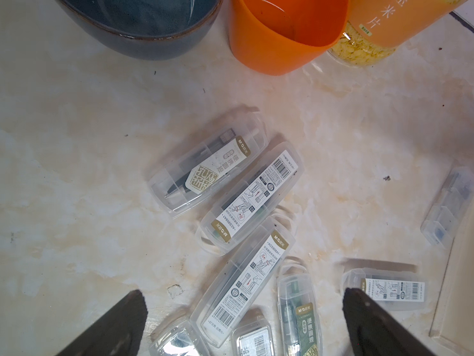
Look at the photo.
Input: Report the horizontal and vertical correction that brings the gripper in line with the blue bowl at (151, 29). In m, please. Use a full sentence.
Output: To point right at the blue bowl, I need to shift 0.088 m left and 0.119 m up.
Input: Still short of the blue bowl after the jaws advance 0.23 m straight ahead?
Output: no
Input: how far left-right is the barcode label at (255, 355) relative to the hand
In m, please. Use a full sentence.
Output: To line the gripper up with the barcode label at (255, 355), it needs to move 0.013 m right.
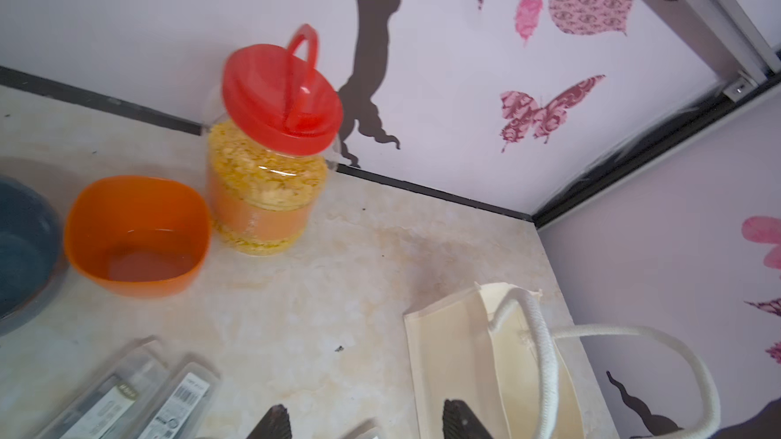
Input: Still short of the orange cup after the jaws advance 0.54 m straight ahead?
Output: no
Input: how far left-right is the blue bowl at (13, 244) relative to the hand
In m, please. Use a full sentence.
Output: To line the gripper up with the blue bowl, it needs to move 0.325 m left.
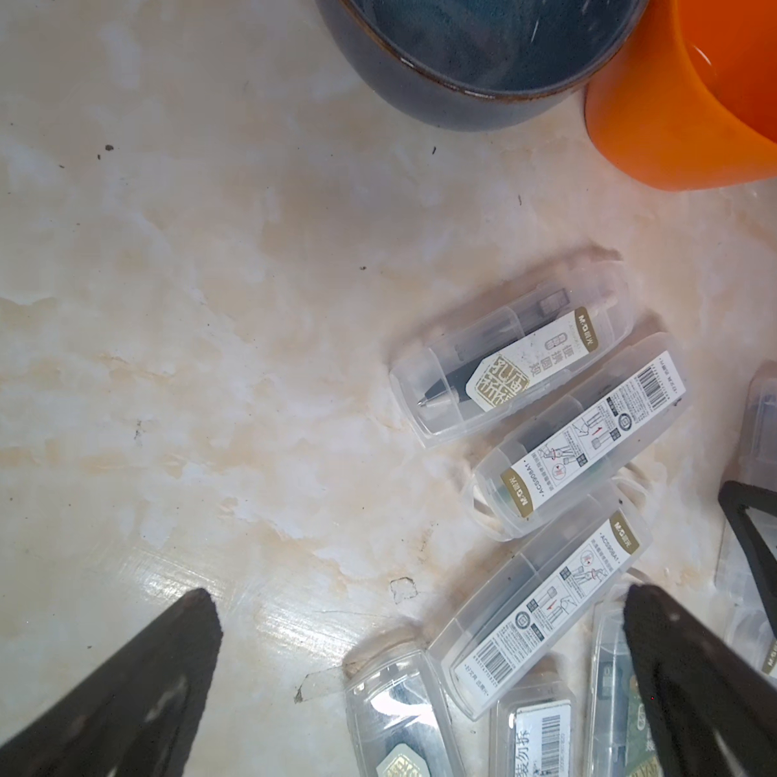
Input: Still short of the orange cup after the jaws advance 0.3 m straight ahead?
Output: no
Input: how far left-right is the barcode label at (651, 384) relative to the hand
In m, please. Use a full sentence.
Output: To line the gripper up with the barcode label at (651, 384), it needs to move 0.122 m right.
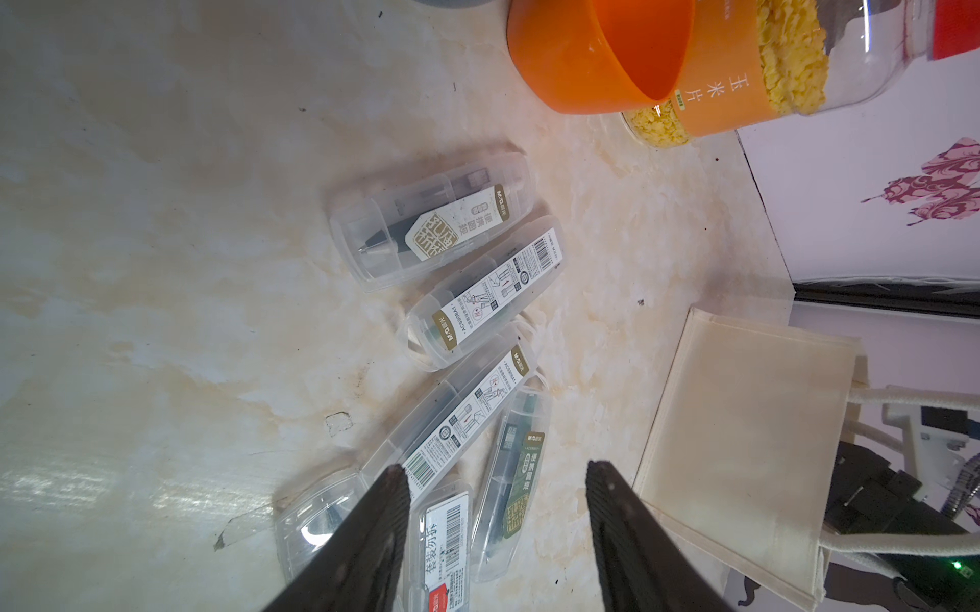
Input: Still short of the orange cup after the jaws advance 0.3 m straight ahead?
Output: no
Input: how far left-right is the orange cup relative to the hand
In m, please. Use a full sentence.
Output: To line the gripper up with the orange cup, it needs to move 0.055 m right.
